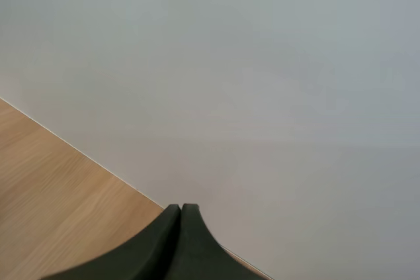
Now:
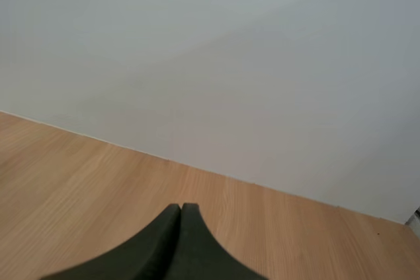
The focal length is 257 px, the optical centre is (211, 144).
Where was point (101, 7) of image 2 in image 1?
[104, 75]
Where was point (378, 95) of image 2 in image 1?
[396, 253]
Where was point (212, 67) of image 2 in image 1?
[214, 164]
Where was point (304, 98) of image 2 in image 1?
[308, 223]
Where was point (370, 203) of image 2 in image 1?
out of view
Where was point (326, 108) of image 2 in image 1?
[330, 239]
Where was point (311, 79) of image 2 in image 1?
[320, 212]
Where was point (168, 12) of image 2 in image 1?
[173, 103]
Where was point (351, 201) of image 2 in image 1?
out of view
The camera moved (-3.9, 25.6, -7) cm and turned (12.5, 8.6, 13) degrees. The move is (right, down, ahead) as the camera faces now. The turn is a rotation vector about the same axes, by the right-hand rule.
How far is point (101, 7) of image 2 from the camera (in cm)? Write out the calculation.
Same point in image 1: (104, 75)
Lens distortion: small
Corrected for the turn = (104, 75) rotated by (-12.5, -8.6, -13) degrees = (51, 161)
Disparity in y = 161 - 7 = 154 px
Pixels from centre = 161 - 144 = 17 px
Depth = (focal length × move down - pixels from centre × move ahead) / disparity = (257 × 25.6 - 17 × (-7)) / 154 = (6579.2 - (-119)) / 154 = 6698.2 / 154 = 43.5 cm
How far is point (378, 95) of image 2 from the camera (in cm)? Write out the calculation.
Same point in image 1: (396, 253)
Lens distortion: small
Corrected for the turn = (396, 253) rotated by (-12.5, -8.6, -13) degrees = (383, 268)
Disparity in y = 268 - 95 = 173 px
Pixels from centre = 268 - 144 = 124 px
Depth = (focal length × move down - pixels from centre × move ahead) / disparity = (257 × 25.6 - 124 × (-7)) / 173 = (6579.2 - (-868)) / 173 = 7447.2 / 173 = 43.0 cm
